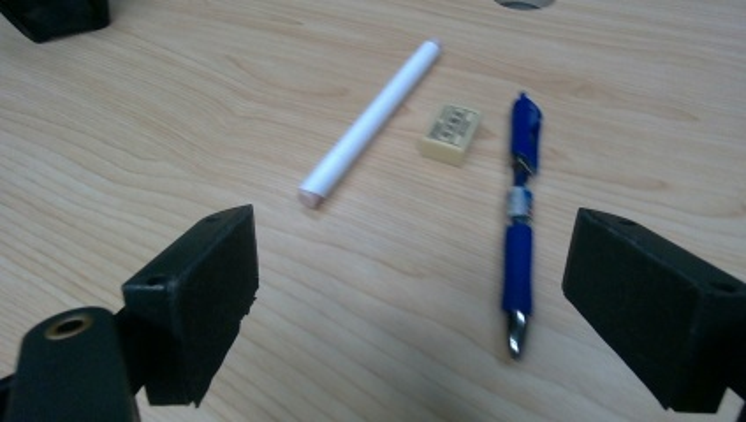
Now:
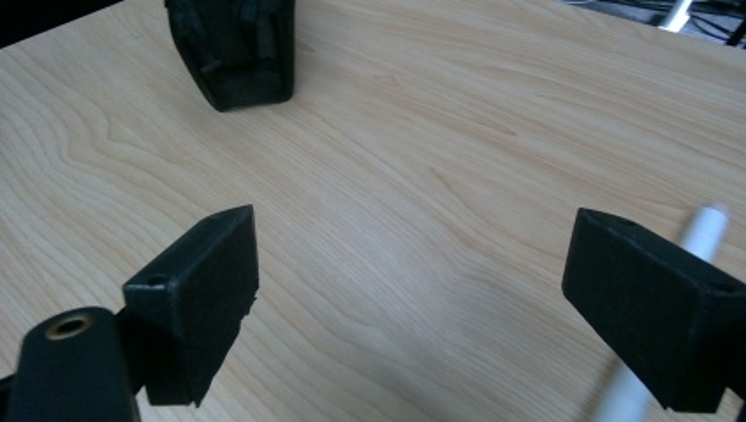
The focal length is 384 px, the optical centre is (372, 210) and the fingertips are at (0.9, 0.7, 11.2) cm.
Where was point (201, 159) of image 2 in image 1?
[20, 79]
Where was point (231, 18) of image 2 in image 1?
out of view
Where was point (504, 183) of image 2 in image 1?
[284, 56]
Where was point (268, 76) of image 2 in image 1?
[77, 2]
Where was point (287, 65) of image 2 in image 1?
out of view
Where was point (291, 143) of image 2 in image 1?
[106, 57]
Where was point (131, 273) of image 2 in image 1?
out of view
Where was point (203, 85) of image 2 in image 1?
[13, 18]
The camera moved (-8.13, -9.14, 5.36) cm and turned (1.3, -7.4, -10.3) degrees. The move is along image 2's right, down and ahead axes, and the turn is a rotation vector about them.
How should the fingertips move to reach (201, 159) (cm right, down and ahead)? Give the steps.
Same point in image 1: (20, 79)
Lens distortion: small
Corrected for the turn = (20, 79) rotated by (-1.3, 7.4, 10.3) degrees = (128, 50)
Parallax in y = 50 - 159 = -109 px
Pixels from centre = 50 - 210 = -160 px
Depth = (focal length * move down - pixels from centre * move ahead) / parallax = (384 * (-9.14) - (-160) * 5.36) / (-109) = (-3509.76 - (-857.6)) / (-109) = -2652.16 / (-109) = 24.3 cm
Right of the camera = (x - centre x) * depth / focal length = (201 - 372) * 24.3 / 384 = -10.8 cm
Down from the camera = (y - centre y) * depth / focal length = (159 - 210) * 24.3 / 384 = -3.2 cm
From the fingertips = (right, down, depth) - fingertips = (-10.8, -3.2, 24.3) - (0.9, 0.7, 11.2) = (-11.7, -3.9, 13.1) cm
Is that point where the fingertips would close? no
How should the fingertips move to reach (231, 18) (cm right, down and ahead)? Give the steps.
Same point in image 1: out of view, so can't triangulate
Estimated depth ~ 21.6 cm
Right of the camera = (x - centre x) * depth / focal length = (231 - 372) * 21.6 / 384 = -7.9 cm
Down from the camera = (y - centre y) * depth / focal length = (18 - 210) * 21.6 / 384 = -10.8 cm
From the fingertips = (right, down, depth) - fingertips = (-7.9, -10.8, 21.6) - (0.9, 0.7, 11.2) = (-8.8, -11.5, 10.4) cm
Is that point where the fingertips would close? no
